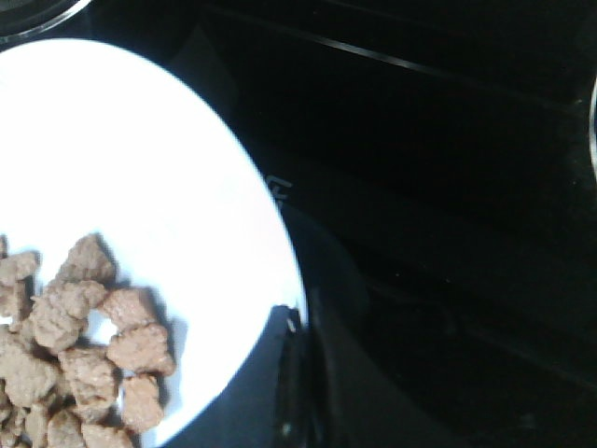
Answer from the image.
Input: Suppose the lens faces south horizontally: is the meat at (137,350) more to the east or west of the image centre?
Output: East.
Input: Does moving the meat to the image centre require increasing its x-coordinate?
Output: Yes.
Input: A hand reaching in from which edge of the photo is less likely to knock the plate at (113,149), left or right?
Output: Right.
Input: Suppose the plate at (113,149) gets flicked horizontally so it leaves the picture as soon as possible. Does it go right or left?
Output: Left.
